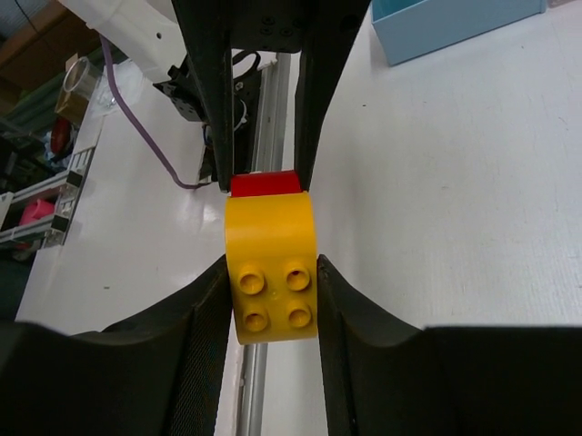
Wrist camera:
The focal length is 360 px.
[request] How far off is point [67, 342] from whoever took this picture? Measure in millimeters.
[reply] 41mm
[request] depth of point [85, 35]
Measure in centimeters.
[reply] 310.5cm
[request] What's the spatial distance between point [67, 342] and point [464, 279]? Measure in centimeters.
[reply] 33.7cm
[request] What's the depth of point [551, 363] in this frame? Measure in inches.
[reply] 1.3in
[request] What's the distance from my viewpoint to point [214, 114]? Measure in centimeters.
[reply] 15.2cm
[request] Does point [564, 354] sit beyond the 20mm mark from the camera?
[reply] Yes
